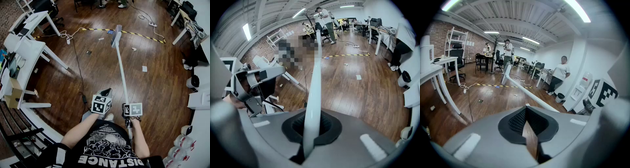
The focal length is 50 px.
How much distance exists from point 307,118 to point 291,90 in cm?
131.6

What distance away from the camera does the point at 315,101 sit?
0.299 feet

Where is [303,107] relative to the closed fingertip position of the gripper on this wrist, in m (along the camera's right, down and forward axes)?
(-0.196, 0.416, 0.768)

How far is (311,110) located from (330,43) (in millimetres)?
2683

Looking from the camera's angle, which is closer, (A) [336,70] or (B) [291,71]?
(A) [336,70]

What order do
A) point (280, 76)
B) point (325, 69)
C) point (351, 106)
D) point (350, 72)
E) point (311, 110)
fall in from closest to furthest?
point (311, 110), point (351, 106), point (350, 72), point (325, 69), point (280, 76)

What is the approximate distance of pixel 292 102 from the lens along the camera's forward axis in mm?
1031

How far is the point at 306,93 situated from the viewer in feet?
3.34

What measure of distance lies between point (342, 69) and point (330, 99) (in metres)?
0.68

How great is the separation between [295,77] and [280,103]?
895mm

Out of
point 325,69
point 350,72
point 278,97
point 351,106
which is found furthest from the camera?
point 278,97

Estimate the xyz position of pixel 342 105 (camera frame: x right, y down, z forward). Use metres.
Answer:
(0.433, 0.344, 0.638)

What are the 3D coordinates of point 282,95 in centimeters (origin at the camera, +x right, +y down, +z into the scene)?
(-92.6, 37.0, 130.0)

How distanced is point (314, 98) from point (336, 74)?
1.01 m

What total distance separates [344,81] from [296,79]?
122.3cm

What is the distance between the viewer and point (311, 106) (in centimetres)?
8.6

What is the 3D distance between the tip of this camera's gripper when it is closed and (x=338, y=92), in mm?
789

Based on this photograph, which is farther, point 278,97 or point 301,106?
point 278,97

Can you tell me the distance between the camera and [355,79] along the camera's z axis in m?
0.74

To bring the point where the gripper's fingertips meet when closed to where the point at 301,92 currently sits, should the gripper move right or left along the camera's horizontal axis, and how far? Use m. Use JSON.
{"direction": "left", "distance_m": 0.275}

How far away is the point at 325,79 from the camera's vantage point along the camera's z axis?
1.00 metres

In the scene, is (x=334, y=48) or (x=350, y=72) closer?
(x=350, y=72)

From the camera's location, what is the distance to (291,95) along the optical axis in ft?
3.78

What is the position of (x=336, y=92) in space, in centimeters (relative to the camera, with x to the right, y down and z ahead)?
(37.5, 15.6, 79.1)

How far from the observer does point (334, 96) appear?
0.76m

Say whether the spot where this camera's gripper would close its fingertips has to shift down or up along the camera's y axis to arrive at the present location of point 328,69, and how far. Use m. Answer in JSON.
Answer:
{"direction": "up", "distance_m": 0.370}

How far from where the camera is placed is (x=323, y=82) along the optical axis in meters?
0.99
